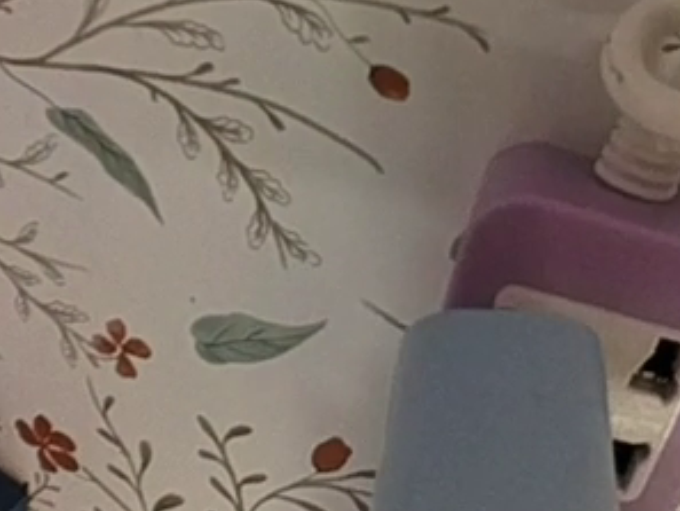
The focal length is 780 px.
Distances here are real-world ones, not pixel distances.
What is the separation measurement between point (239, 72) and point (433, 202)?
0.148ft

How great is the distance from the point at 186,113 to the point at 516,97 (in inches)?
2.57

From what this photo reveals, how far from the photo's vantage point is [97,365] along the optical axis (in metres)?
0.185

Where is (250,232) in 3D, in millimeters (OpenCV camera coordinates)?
(-18, -4, 159)

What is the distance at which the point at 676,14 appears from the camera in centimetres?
10.9

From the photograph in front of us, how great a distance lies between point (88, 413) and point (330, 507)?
6.5 cm

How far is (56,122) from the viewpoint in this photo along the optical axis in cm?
16.4

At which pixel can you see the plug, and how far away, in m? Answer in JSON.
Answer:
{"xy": [491, 477], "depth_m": 0.076}

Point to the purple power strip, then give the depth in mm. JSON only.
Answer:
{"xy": [552, 237], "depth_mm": 108}

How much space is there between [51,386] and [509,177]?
13.4 cm

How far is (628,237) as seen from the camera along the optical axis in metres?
0.105

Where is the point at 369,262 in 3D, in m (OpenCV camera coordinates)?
(0.006, 0.001, 0.153)

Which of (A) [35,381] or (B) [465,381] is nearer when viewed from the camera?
(B) [465,381]

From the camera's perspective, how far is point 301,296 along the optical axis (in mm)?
161

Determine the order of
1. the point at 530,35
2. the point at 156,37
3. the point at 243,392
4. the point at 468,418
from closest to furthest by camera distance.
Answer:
the point at 468,418 < the point at 530,35 < the point at 156,37 < the point at 243,392

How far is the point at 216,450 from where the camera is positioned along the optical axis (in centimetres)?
18.3

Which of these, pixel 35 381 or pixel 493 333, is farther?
pixel 35 381

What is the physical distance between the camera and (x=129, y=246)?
16.9cm

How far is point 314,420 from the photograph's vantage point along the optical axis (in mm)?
171
